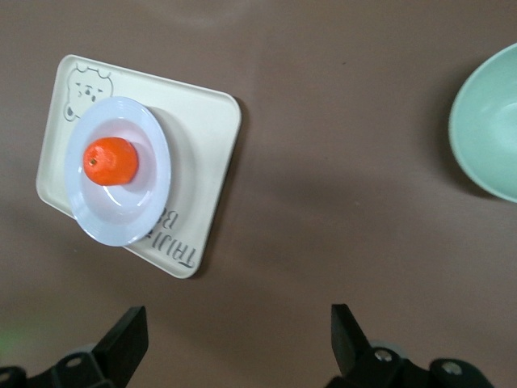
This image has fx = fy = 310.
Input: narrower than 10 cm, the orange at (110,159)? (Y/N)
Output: Y.
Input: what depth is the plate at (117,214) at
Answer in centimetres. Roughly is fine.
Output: Around 49 cm.
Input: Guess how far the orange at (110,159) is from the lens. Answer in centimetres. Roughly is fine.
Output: Around 45 cm.
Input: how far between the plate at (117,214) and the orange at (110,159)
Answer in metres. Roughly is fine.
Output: Around 0.09 m.
